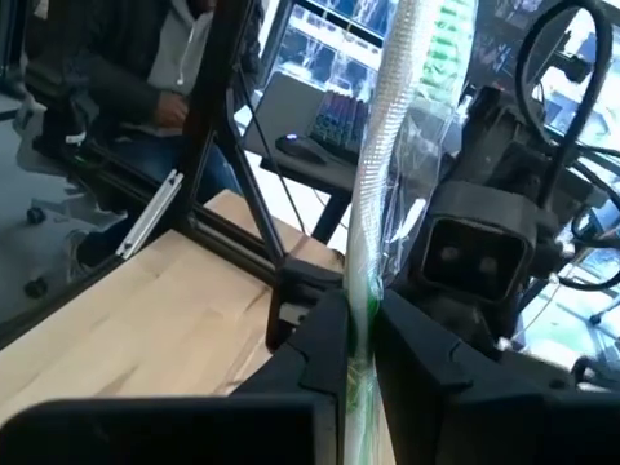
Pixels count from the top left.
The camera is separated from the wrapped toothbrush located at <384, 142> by 3.6in.
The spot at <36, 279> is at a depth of 61.2in.
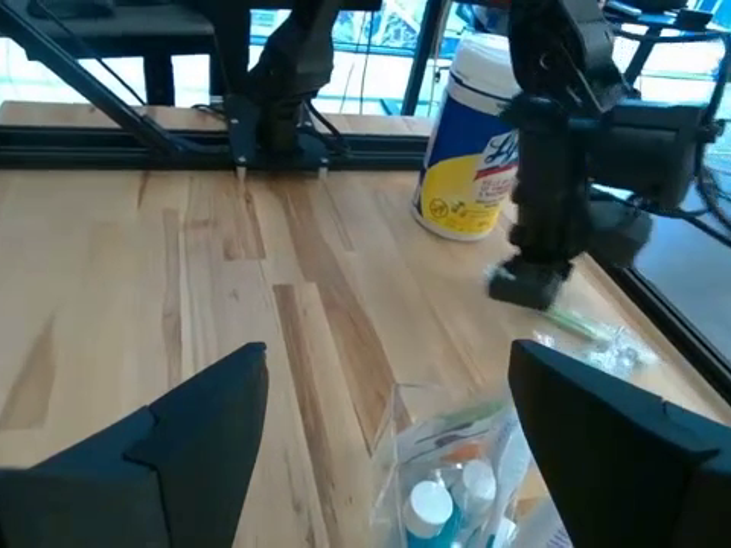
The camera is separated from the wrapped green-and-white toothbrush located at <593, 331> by 20.9in.
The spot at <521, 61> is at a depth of 15.1in.
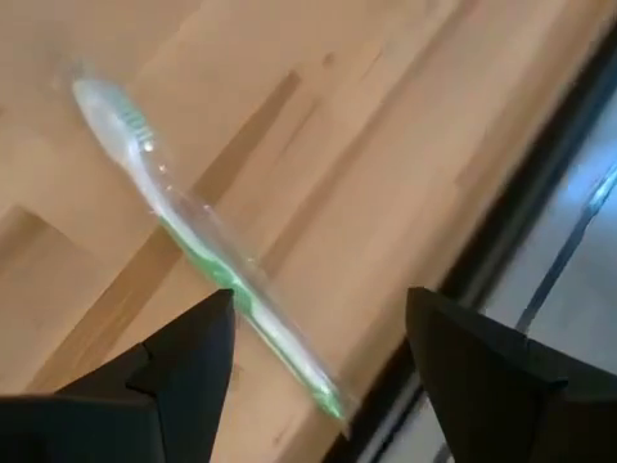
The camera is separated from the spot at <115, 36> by 5.9in.
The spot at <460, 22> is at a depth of 8.9in.
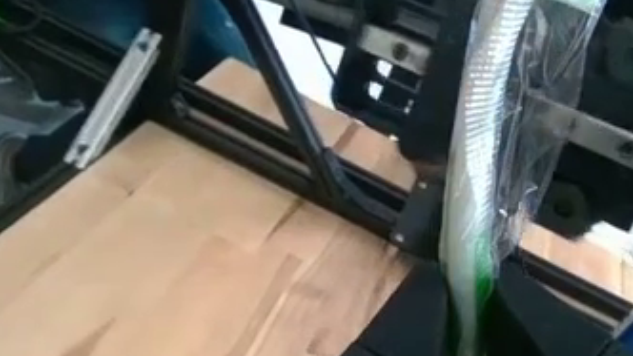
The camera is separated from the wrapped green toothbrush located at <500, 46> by 3.5in.
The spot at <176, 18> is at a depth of 25.3in.
